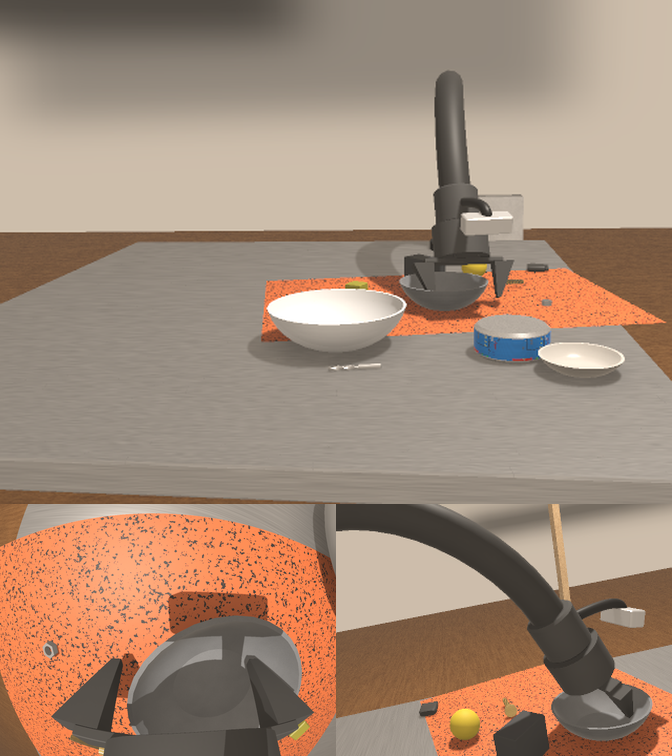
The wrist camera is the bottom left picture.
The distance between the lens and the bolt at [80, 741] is 134 mm.
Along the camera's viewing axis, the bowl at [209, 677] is 122 mm out.
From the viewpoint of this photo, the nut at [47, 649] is 121 mm away.
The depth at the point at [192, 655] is 117 mm.
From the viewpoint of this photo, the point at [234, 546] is 104 mm away.
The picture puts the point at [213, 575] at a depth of 109 mm.
